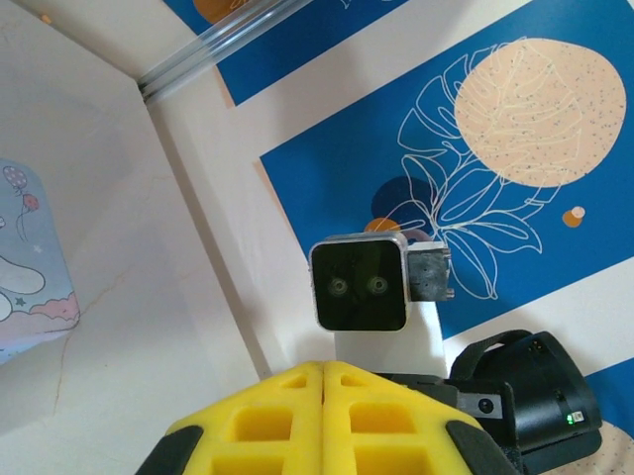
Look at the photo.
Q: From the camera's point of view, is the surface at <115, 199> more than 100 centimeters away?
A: no
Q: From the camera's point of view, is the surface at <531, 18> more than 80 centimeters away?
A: no
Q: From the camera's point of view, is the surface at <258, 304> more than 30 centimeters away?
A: yes
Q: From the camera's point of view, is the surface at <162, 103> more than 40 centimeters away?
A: yes
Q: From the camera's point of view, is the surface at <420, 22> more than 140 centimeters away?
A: no
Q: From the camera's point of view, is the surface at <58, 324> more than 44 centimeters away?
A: no
